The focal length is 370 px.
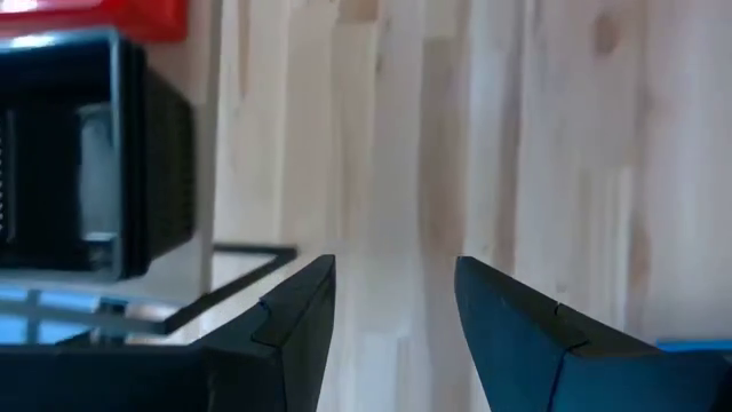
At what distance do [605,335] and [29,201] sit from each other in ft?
1.047

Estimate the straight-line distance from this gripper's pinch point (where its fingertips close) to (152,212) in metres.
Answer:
0.138

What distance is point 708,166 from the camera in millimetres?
295

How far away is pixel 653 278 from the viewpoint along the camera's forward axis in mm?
304

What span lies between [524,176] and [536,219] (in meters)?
0.039

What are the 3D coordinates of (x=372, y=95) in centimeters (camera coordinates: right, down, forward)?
(0.3, -10.9, 35.4)

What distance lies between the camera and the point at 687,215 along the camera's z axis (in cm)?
29.8

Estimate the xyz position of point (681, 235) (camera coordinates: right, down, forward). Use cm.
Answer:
(25.5, 2.1, 30.0)

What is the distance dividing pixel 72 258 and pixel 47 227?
0.061 meters

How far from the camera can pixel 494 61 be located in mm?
330

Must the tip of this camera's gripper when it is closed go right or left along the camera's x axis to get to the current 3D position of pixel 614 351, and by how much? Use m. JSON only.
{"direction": "right", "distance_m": 0.028}

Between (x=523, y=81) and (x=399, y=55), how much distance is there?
114 mm

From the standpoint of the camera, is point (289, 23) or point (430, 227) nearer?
point (430, 227)

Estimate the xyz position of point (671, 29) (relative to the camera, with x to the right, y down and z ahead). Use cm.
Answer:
(24.8, -14.8, 30.0)

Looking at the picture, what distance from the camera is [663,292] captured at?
0.992 ft

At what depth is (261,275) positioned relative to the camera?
296mm

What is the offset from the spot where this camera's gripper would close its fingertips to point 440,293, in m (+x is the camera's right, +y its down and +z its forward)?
(0.056, 0.058, 0.231)

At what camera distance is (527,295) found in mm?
78

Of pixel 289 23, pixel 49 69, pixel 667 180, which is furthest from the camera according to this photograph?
pixel 289 23

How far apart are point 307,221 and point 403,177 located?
104 mm

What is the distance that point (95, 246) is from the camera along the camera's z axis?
0.225m

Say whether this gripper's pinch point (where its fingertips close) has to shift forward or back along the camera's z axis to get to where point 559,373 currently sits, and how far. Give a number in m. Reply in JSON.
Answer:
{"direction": "back", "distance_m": 0.050}

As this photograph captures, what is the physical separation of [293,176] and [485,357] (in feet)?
1.020

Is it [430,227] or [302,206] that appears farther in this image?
[302,206]

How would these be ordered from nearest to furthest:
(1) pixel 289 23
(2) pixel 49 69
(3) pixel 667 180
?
(2) pixel 49 69, (3) pixel 667 180, (1) pixel 289 23

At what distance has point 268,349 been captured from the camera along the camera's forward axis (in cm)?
5.6

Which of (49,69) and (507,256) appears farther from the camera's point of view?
(507,256)
